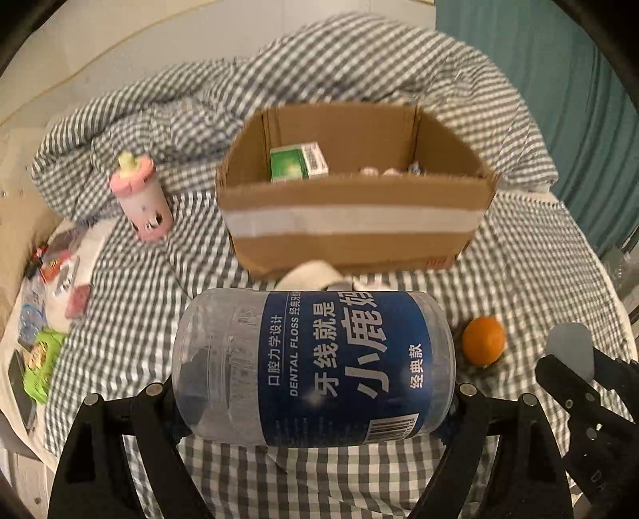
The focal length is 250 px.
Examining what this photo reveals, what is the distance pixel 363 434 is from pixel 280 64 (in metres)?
0.417

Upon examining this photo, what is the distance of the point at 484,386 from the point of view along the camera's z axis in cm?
19.7

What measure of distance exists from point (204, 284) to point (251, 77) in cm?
31.4

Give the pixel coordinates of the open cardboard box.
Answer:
[352,224]

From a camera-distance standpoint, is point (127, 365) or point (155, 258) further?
point (155, 258)

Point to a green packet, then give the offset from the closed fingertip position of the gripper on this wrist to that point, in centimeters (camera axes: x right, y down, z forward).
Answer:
(298, 162), offset (-1.7, -18.6, 18.5)

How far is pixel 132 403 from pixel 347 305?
0.087 meters

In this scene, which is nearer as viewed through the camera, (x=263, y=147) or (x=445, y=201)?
(x=445, y=201)

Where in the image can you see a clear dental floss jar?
[316,365]

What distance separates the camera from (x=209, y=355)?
67 millimetres

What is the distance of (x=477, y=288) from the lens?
27.1 cm

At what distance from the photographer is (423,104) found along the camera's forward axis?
0.305 metres

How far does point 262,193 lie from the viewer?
0.589 feet

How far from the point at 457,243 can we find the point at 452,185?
8.7 centimetres

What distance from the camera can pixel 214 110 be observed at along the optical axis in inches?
12.68

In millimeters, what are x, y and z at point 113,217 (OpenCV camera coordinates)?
(-454, -125, 419)

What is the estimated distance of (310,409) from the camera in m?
0.061

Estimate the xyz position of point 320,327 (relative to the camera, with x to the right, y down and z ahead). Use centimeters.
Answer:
(0.3, 1.6, 7.2)

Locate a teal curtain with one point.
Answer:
[579, 100]

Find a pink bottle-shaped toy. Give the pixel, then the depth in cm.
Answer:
(142, 200), 30.7 cm

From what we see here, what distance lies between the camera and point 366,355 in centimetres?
6.5

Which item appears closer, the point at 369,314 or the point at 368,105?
the point at 369,314
